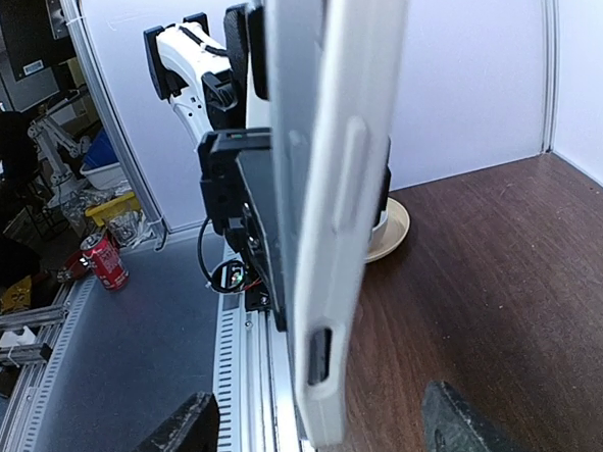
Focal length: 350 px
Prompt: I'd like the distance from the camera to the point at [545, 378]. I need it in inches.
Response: 12.6

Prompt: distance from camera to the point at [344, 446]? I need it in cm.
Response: 33.2

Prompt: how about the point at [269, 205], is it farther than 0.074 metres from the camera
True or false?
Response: true

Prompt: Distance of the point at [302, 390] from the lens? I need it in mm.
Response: 78

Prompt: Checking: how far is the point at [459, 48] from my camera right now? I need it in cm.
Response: 62.0

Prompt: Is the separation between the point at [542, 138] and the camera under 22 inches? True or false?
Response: false

